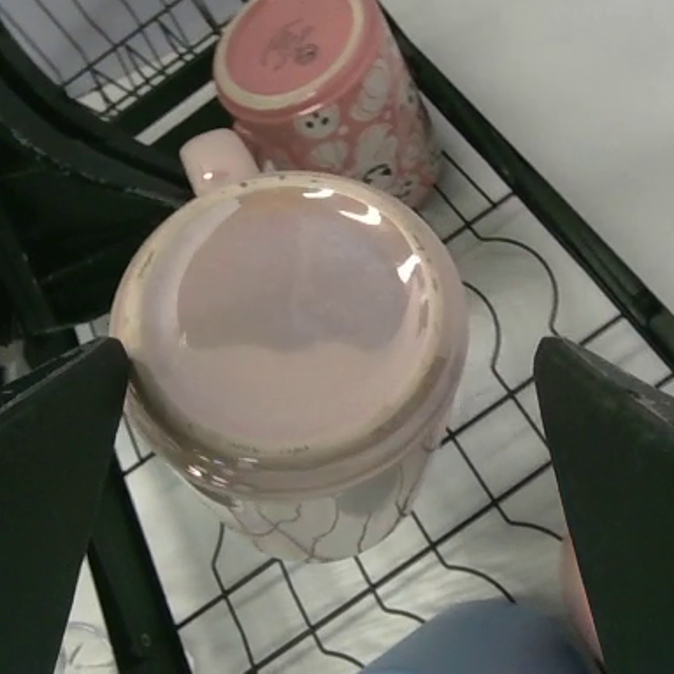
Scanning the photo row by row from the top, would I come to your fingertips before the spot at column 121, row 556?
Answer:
yes
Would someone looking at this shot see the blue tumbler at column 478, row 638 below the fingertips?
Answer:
yes
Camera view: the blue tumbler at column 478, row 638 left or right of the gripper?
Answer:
right
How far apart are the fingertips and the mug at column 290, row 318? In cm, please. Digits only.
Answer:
1.5
